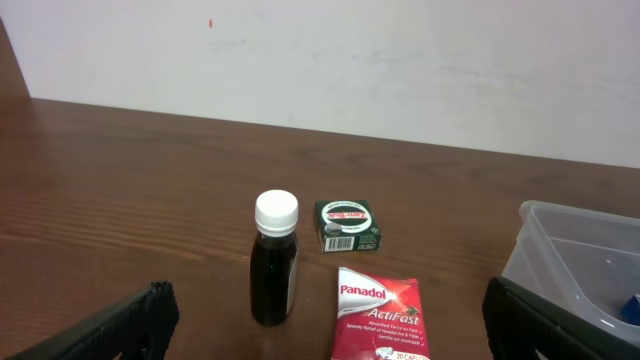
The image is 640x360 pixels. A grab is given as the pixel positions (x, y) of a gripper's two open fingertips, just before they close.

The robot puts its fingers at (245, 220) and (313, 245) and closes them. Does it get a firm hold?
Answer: Yes

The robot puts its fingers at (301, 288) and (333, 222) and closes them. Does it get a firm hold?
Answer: No

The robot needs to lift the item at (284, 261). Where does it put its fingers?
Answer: [[240, 237], [310, 238]]

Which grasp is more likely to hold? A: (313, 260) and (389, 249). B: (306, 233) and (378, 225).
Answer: B

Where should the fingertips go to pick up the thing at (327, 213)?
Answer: [[312, 206], [334, 259]]

